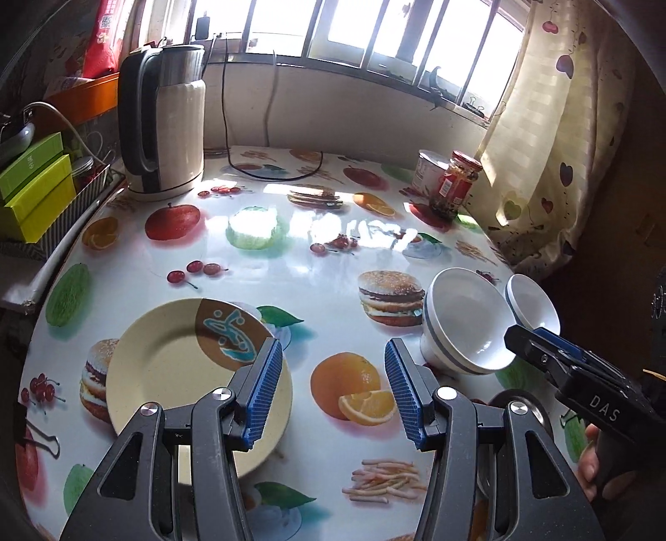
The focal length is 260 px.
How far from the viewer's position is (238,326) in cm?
19.0

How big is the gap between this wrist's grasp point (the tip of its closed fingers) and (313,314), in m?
0.123

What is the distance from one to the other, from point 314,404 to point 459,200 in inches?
17.18

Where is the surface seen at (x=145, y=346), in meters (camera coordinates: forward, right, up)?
(0.158, -0.147, -0.054)

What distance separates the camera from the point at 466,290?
240 millimetres

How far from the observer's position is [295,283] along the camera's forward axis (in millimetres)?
274

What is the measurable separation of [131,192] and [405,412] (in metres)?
0.449

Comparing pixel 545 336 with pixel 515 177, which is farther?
pixel 515 177

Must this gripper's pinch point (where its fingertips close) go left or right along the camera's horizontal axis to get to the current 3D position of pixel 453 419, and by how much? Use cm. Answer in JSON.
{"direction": "right", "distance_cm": 3.7}

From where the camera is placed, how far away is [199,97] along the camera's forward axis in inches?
10.33

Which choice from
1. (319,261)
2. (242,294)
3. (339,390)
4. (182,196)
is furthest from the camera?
(182,196)

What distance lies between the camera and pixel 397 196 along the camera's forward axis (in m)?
0.482

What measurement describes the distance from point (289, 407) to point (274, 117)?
1.912 feet

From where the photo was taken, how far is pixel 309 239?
1.073 ft

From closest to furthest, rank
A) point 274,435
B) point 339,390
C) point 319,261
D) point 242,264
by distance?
point 274,435
point 339,390
point 242,264
point 319,261

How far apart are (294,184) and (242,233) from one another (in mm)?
161

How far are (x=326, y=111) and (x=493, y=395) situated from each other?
0.625 metres

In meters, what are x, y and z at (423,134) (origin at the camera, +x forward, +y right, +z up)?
(0.567, 0.244, 0.381)

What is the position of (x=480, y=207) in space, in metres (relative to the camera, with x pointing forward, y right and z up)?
(0.575, 0.395, 0.190)

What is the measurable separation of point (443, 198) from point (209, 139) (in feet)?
1.718

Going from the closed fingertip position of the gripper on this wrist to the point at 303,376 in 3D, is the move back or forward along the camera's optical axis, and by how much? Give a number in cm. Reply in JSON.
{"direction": "forward", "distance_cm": 7.7}

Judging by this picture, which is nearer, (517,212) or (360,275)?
(360,275)

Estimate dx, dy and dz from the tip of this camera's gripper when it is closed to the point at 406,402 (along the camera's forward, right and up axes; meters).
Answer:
(-0.048, 0.028, -0.010)

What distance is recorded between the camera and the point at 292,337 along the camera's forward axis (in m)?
0.230

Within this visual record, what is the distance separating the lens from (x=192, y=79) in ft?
0.779

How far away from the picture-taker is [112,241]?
0.242 metres

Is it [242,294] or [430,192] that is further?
[430,192]
